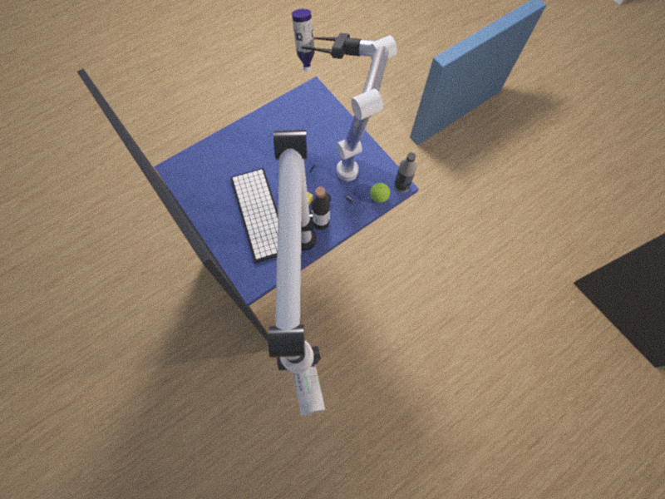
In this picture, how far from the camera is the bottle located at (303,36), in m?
1.34 m.
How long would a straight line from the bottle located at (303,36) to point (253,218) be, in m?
0.62 m.
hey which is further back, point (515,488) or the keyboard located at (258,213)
Point (515,488).
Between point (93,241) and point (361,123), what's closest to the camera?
Point (361,123).
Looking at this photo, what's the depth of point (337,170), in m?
1.57 m.
